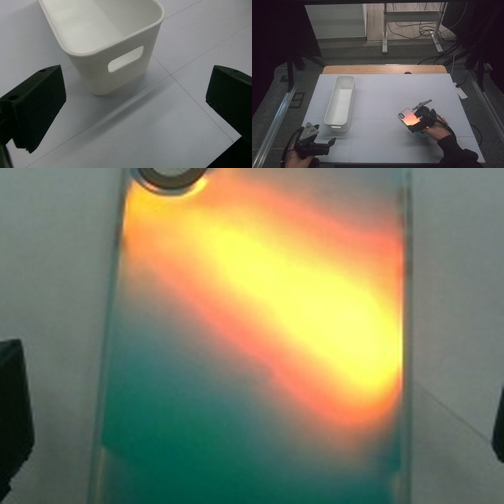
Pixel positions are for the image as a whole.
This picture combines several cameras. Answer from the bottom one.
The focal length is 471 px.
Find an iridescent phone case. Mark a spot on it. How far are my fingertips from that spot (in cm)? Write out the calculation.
Where the fingertips would meet: at (254, 368), depth ≈ 11.2 cm
Iridescent phone case: at (267, 355), depth ≈ 11.8 cm
Forward = object depth - fingertip depth = 11.8 - 11.2 = 0.6 cm
Right of the fingertips ≈ 0.4 cm
Down from the fingertips ≈ -0.3 cm
Straight-line distance = √(forward² + right² + down²) = √(0.6² + 0.4² + (-0.3)²) = 0.8 cm
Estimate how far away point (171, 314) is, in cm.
12.1
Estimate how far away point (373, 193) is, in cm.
12.6
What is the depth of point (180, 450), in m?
0.116
